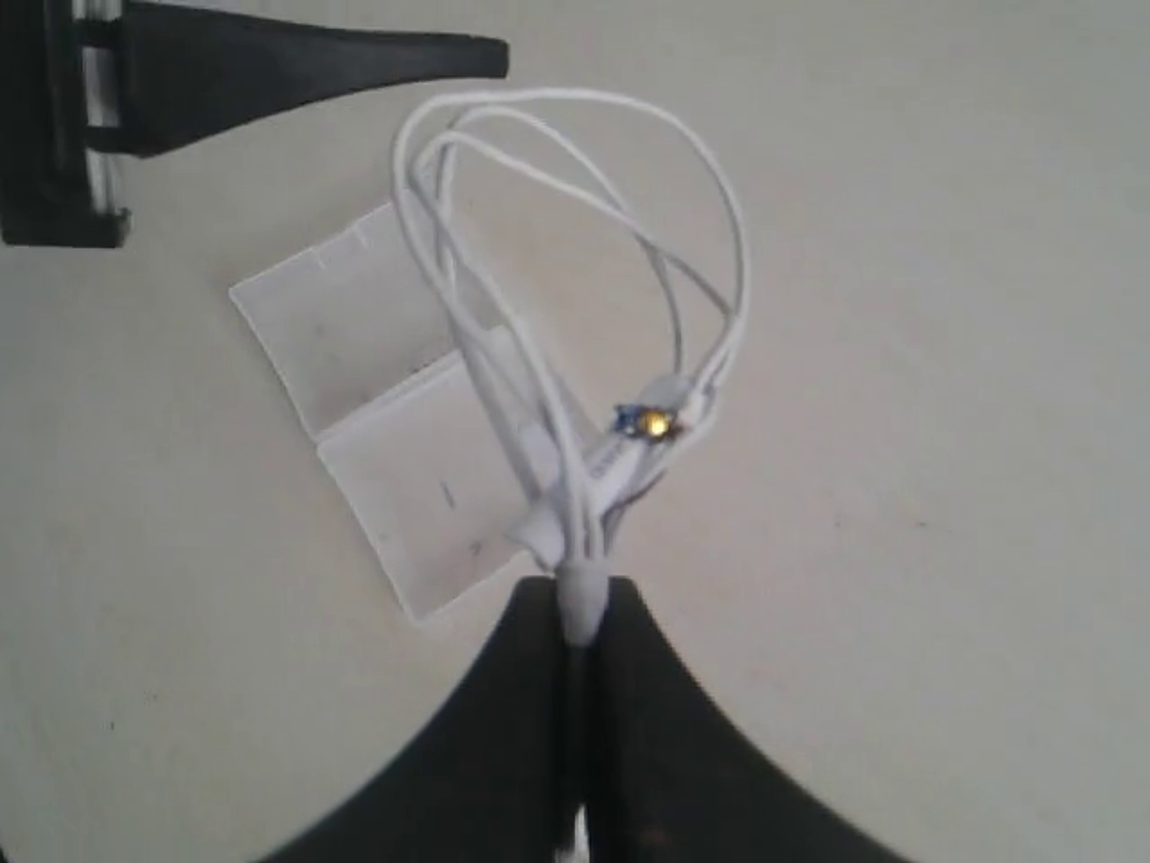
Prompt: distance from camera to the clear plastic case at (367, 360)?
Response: About 16.5 inches from the camera.

